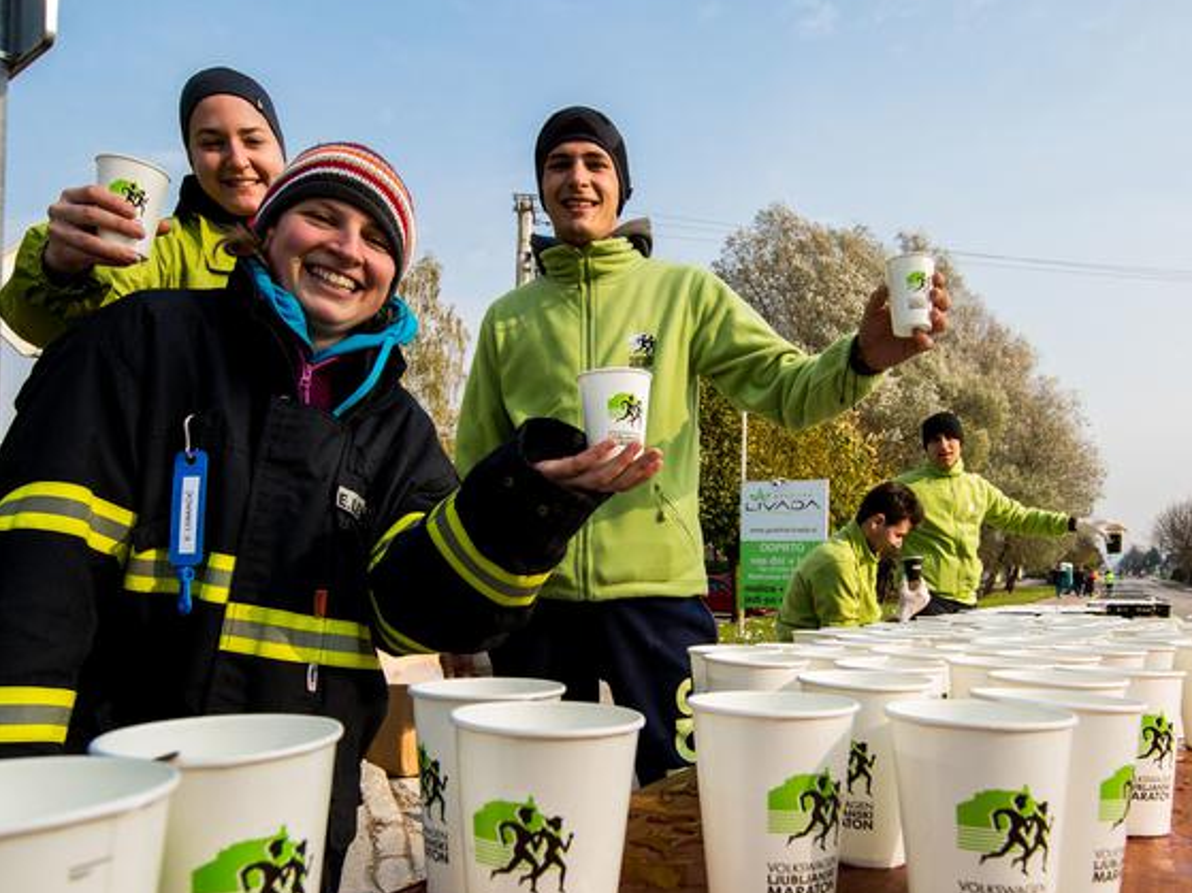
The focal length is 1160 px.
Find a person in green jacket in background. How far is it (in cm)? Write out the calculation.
Pixel: (659, 337)
Edges: (621, 133), (640, 774)
Span in pixels = √((640 - 621)² + (774 - 133)²) = 641 px
True span ≈ 91.5 cm
Depth = focal length · true span / span in pixels = 1160 · 91.5 / 641 = 165.6 cm
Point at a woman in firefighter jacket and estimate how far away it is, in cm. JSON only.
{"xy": [267, 497], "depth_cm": 108.3}
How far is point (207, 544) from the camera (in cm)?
106.1
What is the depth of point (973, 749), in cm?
77.6
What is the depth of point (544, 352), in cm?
168.0
